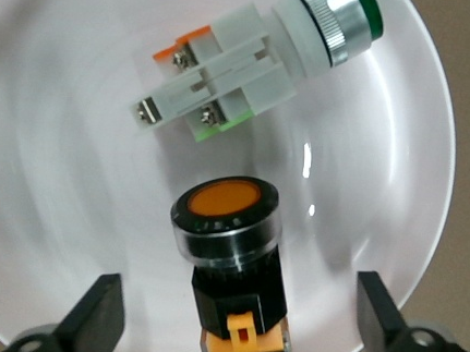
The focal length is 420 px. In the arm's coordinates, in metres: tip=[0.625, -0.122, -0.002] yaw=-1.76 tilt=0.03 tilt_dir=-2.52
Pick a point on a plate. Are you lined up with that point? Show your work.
Plate: at (45, 193)
Spot straight below the gripper: (239, 282)
Error right in the image ≈ -0.073 m
Error up in the image ≈ 0.037 m
Image right, in the arm's axes = (cos(yaw), sin(yaw)) = (cos(-1.76), sin(-1.76)) = (-0.188, -0.982)
Image up, in the arm's axes = (-sin(yaw), cos(yaw)) = (0.982, -0.188)
Move = error right × image right + error up × image up = -0.073 × (-0.188, -0.982) + 0.037 × (0.982, -0.188) = (0.050, 0.065) m
Target = tip + move = (0.625, -0.122) + (0.050, 0.065) = (0.675, -0.057) m
Length of the move = √(0.050² + 0.065²) = 0.082 m
Lined up (within 0.02 m)? 0.082 ≥ 0.02, so no
